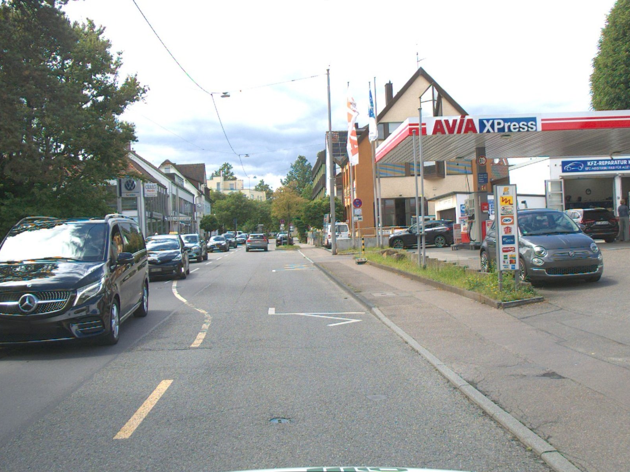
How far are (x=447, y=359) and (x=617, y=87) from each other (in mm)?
48392

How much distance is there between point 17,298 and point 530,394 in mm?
6593

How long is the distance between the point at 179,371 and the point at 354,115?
32077 millimetres

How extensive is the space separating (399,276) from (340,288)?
7.76 feet

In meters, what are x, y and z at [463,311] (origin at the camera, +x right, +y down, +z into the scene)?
(2.63, 1.27, 11.20)

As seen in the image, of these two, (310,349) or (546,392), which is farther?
(310,349)

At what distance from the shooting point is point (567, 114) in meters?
21.9

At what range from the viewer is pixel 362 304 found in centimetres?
1400

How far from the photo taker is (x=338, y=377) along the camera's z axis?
23.3 feet

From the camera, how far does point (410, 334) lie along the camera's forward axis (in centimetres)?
968

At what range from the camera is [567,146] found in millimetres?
25817

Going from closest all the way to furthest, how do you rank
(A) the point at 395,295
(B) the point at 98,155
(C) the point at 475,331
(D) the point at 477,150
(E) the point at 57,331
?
1. (E) the point at 57,331
2. (C) the point at 475,331
3. (A) the point at 395,295
4. (D) the point at 477,150
5. (B) the point at 98,155

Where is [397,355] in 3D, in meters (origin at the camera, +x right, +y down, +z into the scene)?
(1.06, 1.47, 8.20)

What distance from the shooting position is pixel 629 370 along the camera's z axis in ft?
21.4

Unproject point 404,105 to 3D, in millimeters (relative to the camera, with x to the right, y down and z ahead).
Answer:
(7247, -10053, 51290)

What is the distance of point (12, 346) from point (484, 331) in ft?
21.9

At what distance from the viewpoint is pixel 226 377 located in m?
7.05

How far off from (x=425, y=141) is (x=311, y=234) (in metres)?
45.3

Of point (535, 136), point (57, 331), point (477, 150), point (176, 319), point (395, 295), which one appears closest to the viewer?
point (57, 331)

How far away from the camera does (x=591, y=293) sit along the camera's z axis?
11.8 m

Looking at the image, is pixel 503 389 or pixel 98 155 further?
pixel 98 155

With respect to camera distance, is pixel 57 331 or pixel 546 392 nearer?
pixel 546 392

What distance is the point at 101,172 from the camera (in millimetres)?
31138
